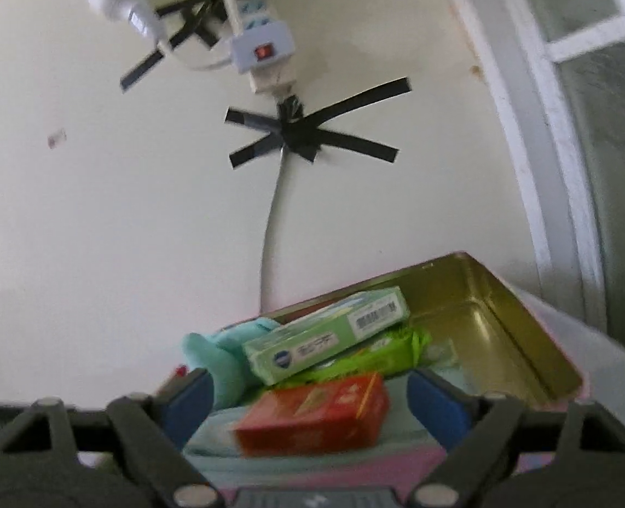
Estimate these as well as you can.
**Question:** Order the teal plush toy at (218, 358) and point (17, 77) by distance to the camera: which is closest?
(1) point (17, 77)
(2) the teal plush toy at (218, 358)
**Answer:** 2

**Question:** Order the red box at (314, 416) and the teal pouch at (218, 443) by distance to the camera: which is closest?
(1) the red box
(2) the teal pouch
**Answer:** 1

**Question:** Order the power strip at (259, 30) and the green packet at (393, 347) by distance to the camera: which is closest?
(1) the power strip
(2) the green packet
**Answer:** 2

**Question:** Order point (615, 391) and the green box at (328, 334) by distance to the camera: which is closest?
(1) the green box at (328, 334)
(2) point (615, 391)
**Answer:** 2

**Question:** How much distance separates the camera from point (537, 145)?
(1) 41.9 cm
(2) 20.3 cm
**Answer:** 1

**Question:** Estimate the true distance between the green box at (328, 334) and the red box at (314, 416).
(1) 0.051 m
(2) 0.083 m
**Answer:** 2

